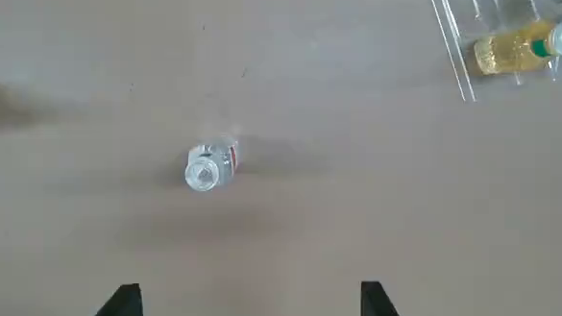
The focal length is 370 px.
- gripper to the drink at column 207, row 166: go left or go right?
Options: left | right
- left
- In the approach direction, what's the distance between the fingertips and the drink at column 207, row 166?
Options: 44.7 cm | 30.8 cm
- 30.8 cm
